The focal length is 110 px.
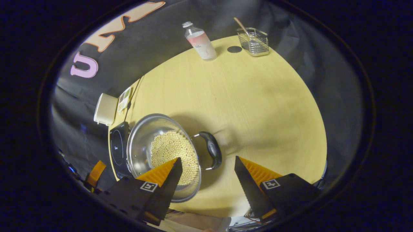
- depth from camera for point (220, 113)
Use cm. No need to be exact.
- 26 centimeters
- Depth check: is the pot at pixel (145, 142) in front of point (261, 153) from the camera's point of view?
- No
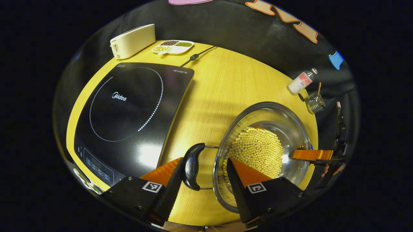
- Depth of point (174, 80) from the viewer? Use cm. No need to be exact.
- 19 centimeters
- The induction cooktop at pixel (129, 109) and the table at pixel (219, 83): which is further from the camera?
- The table
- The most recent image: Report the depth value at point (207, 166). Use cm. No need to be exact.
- 18 centimeters
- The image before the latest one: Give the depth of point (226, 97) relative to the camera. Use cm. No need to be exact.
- 26 centimeters
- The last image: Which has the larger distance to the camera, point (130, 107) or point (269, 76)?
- Point (269, 76)
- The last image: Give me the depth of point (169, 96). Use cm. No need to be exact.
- 17 centimeters
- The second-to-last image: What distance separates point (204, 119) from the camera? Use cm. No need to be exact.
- 27 centimeters
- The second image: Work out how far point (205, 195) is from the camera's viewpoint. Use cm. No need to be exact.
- 15 centimeters
